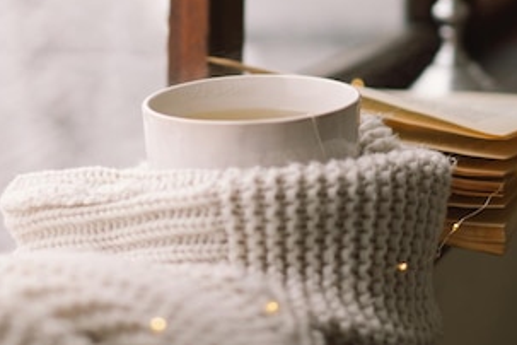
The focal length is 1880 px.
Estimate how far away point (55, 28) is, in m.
1.145
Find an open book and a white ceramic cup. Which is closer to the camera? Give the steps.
Open book: at (492, 147), depth ≈ 99.5 cm
White ceramic cup: at (249, 122), depth ≈ 86.3 cm
Comparison: 86.3 < 99.5
Closer: white ceramic cup
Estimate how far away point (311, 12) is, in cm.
131.0
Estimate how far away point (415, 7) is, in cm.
147.8
